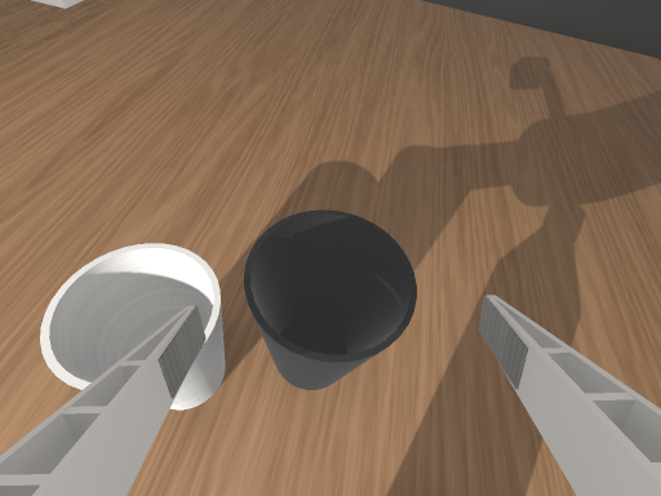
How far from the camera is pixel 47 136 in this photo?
326 mm

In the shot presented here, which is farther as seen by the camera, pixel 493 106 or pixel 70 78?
pixel 493 106

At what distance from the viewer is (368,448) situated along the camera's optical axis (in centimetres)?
20.4

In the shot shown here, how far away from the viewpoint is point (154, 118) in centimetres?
36.6

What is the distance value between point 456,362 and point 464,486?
7.8 centimetres

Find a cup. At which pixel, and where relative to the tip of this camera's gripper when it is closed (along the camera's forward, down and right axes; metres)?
(131, 313), offset (0.061, 0.011, -0.113)

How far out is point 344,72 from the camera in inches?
19.39

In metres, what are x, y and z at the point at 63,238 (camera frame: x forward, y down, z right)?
(0.261, -0.008, -0.219)

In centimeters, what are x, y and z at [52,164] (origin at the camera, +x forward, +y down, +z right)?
(30.5, -8.0, -26.6)

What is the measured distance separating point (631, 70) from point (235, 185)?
0.876m

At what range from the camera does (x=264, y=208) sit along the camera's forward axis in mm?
310

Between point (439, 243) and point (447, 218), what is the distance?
0.123 feet

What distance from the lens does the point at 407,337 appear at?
252mm

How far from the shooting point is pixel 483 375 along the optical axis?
24.3cm

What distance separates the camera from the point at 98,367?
14.9 cm

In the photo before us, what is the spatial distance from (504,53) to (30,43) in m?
2.519

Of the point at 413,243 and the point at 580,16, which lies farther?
the point at 580,16

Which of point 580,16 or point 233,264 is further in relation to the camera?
point 580,16
